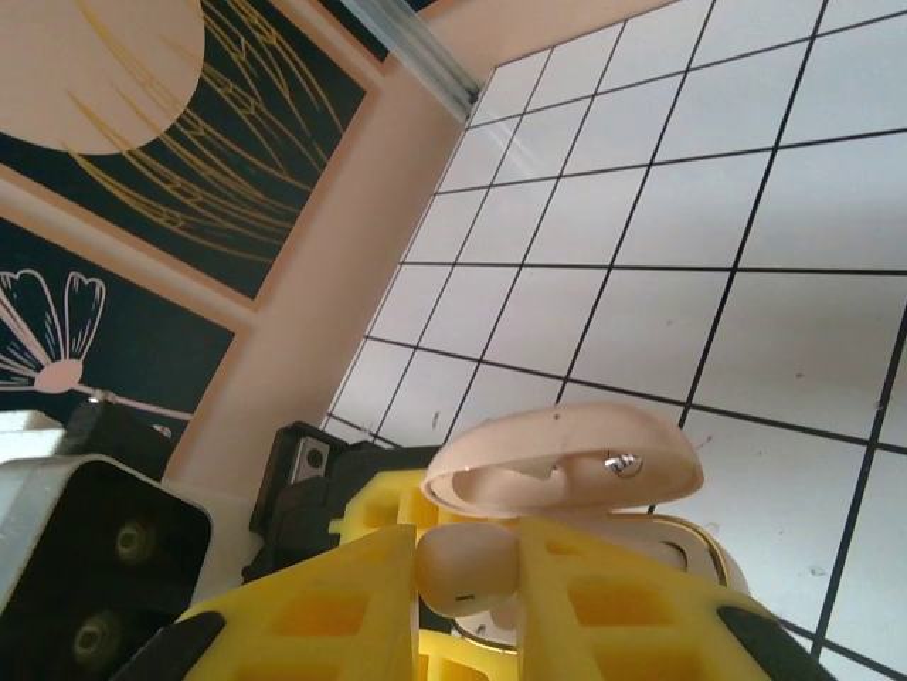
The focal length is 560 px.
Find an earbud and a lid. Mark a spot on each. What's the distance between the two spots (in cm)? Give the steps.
Earbud: at (468, 561), depth: about 8.8 cm
Lid: at (649, 464), depth: about 9.6 cm
Gap in the image plane: about 3.4 cm
Depth gap = 9.6 - 8.8 = 0.8 cm
Total distance = sqrt(gap in the image plane^2 + depth gap^2) = sqrt(3.4^2 + 0.8^2) = 3.5 cm
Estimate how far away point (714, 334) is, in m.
0.368
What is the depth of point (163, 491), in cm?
11.8
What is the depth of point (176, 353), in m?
0.614
